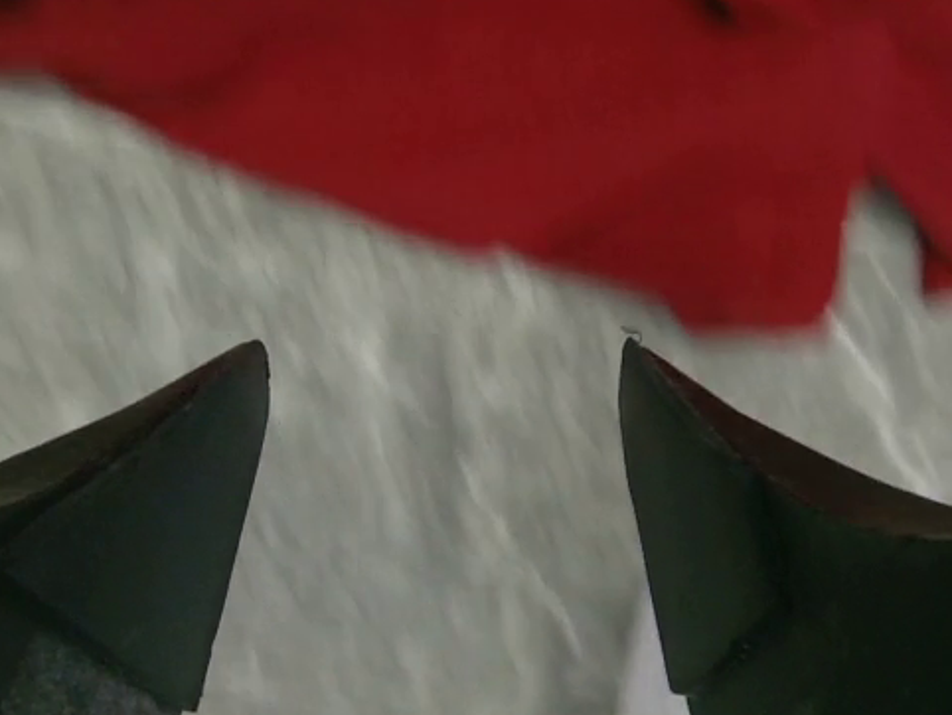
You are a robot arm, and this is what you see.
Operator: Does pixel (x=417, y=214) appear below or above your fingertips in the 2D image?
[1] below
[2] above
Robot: [2] above
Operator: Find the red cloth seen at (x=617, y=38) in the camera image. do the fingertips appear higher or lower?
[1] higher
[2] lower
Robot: [2] lower
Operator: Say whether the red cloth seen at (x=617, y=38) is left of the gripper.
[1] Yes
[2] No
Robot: [2] No
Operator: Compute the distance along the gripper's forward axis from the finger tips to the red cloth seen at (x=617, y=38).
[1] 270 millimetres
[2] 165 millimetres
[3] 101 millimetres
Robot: [2] 165 millimetres
